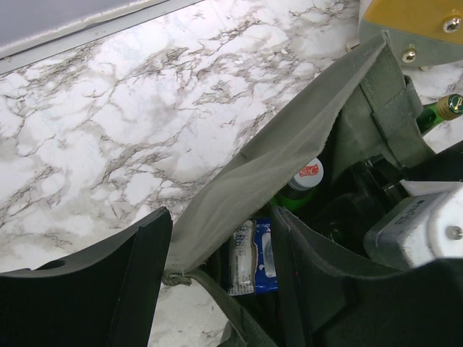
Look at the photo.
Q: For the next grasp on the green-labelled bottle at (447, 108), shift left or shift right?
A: right
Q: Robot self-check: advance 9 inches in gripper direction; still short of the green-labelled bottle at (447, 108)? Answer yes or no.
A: no
